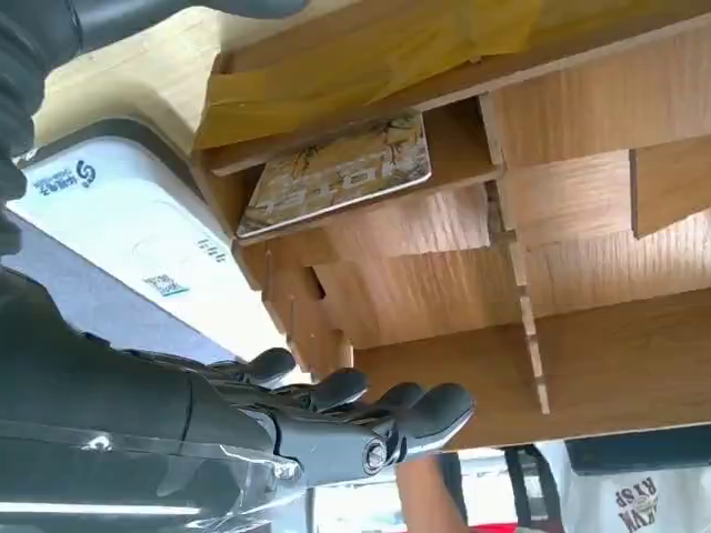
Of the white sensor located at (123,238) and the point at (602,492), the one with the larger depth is the point at (602,492).
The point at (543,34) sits 14 centimetres from the camera.
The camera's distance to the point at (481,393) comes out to 24 centimetres.
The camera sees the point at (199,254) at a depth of 28 centimetres.
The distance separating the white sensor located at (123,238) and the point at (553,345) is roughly 23 centimetres.
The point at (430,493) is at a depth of 71 centimetres.
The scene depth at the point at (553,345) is 24 centimetres.
